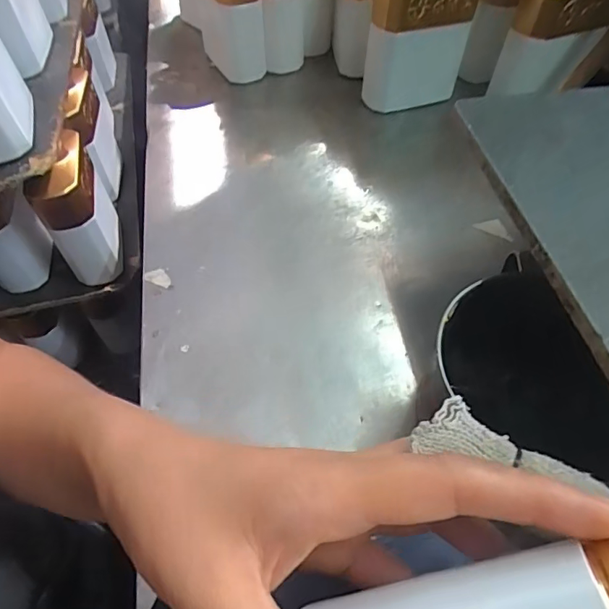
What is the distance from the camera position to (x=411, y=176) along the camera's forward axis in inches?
19.35

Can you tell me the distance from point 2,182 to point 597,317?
44.2cm

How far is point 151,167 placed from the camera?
50.0 centimetres

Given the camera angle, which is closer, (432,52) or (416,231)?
(416,231)

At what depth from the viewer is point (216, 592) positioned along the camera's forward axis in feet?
0.450

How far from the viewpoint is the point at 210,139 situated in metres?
0.537

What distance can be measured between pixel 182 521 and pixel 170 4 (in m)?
0.791

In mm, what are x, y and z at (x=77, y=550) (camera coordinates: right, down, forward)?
(-133, 143, 278)

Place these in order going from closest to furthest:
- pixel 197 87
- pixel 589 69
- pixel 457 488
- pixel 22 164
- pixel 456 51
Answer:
1. pixel 457 488
2. pixel 22 164
3. pixel 589 69
4. pixel 456 51
5. pixel 197 87

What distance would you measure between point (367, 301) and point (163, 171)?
0.260 metres

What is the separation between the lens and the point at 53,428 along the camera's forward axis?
0.215 metres

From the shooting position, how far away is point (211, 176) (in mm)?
566

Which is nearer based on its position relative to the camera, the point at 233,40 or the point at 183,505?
the point at 183,505

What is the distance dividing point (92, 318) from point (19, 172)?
0.895ft

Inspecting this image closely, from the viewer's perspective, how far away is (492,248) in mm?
432

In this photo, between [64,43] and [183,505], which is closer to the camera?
[183,505]

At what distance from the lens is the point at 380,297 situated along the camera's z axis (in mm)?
401

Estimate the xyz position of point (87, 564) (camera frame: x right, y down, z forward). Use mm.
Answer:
(-129, 155, 284)

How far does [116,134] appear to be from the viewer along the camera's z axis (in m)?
0.734

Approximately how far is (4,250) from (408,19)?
0.481 m

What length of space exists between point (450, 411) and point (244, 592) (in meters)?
0.088

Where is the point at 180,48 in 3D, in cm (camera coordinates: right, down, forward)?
(-15.6, -32.2, 60.1)

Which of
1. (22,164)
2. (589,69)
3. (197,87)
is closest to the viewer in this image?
(22,164)
